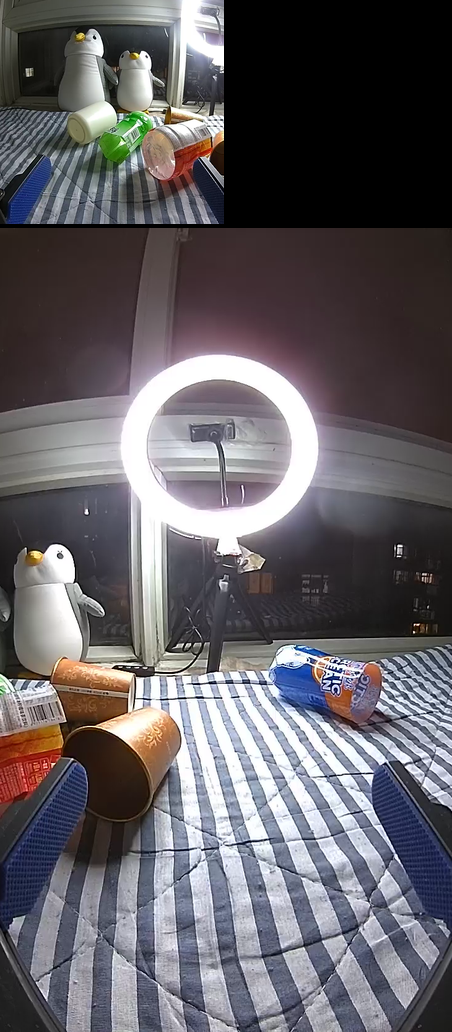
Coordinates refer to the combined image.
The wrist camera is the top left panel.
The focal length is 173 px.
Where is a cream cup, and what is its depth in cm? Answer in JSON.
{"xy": [91, 121], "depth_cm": 34.6}
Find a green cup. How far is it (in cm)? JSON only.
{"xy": [125, 137], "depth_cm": 28.6}
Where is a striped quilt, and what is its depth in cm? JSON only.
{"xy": [110, 217], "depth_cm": 18.1}
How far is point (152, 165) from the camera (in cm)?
26.5
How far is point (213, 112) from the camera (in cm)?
52.1
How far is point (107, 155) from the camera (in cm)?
30.4
